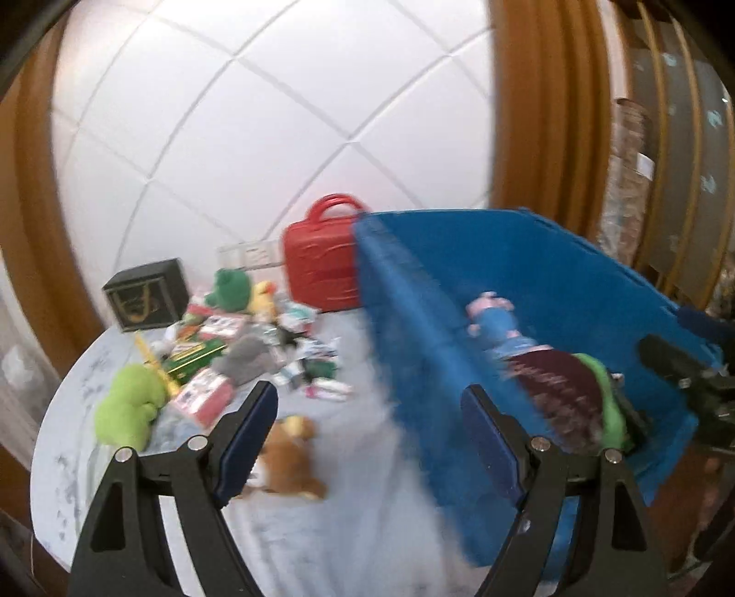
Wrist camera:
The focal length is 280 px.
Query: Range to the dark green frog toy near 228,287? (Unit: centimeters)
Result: 65.2 cm
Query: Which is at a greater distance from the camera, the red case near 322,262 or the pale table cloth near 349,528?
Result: the red case
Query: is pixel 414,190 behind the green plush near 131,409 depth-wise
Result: yes
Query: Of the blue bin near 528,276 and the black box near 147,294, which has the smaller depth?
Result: the blue bin
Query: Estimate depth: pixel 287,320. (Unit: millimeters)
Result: 636 mm
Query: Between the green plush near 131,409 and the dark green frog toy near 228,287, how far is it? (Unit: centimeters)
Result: 38.5 cm
